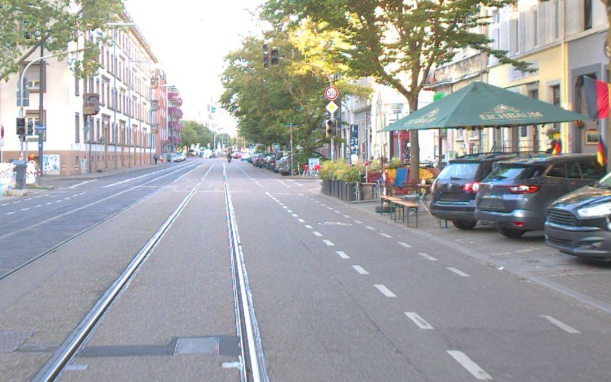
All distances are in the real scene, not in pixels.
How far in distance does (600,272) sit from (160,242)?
787 centimetres

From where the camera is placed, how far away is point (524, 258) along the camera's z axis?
48.6 ft

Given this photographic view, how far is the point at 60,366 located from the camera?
7314 millimetres

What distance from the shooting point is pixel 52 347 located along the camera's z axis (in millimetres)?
7802

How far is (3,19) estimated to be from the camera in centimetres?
6448

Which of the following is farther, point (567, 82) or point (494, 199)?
point (567, 82)

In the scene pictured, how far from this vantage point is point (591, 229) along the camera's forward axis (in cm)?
1321

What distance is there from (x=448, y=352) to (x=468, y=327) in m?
1.37

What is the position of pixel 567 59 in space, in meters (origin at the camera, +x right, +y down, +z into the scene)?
(8.20, -3.93, 30.67)

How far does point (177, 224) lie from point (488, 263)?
9088 millimetres

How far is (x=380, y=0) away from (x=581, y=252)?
19458mm

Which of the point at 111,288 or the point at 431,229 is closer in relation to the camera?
the point at 111,288

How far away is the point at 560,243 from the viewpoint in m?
13.8

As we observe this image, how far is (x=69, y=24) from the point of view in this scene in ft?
191

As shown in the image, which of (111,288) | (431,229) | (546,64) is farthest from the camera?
(546,64)

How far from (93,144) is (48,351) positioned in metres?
71.2

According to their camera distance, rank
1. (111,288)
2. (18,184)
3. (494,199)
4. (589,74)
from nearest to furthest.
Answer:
(111,288) < (494,199) < (589,74) < (18,184)

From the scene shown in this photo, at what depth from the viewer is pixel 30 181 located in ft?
155

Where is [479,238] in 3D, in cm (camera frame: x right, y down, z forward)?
(322, 82, 1814)

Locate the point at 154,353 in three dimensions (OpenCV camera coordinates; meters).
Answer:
(-1.19, 1.21, 7.56)

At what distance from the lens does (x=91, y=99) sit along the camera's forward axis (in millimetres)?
74116

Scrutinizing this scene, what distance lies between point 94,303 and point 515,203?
8.83 meters

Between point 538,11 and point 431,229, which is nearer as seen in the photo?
point 431,229
